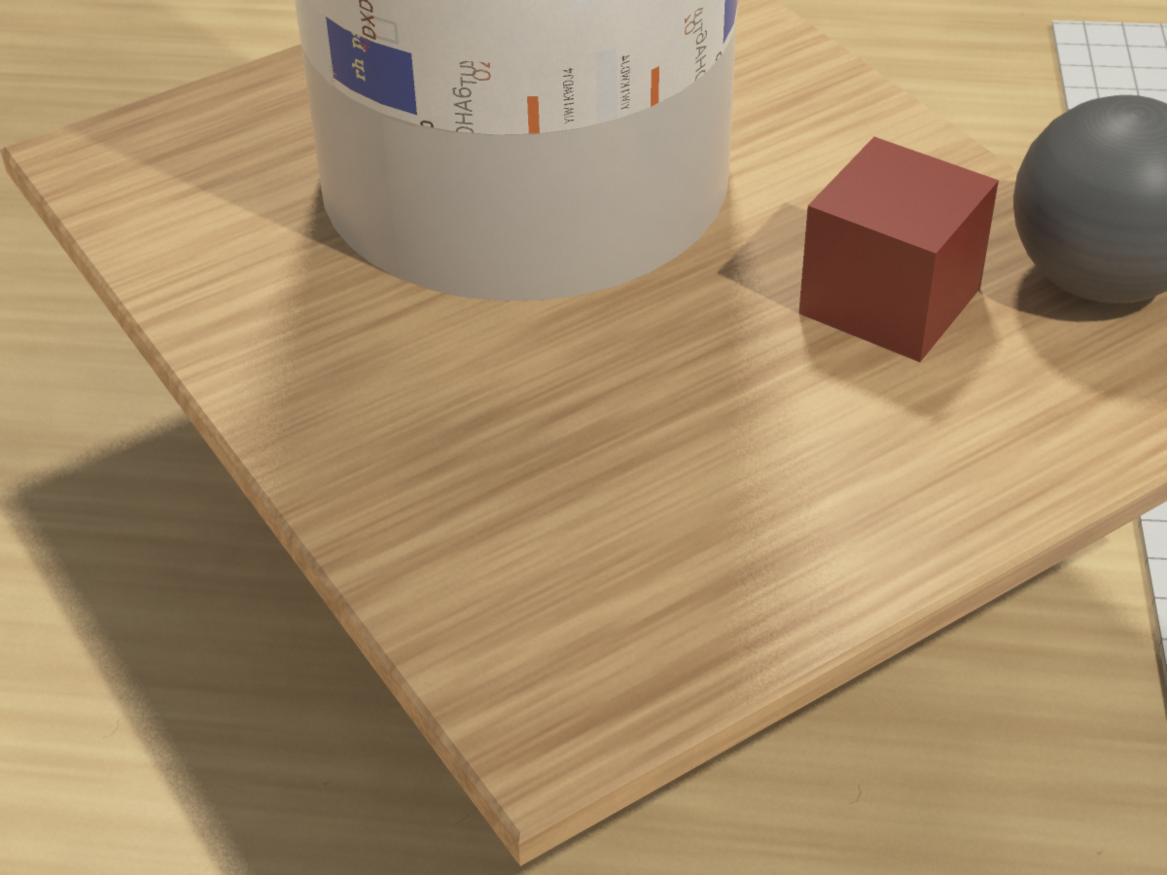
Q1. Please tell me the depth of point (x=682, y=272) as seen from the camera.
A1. About 37.9 centimeters

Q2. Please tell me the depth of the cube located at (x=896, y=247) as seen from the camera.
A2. About 34.4 centimeters

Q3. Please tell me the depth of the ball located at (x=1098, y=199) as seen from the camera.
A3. About 34.4 centimeters

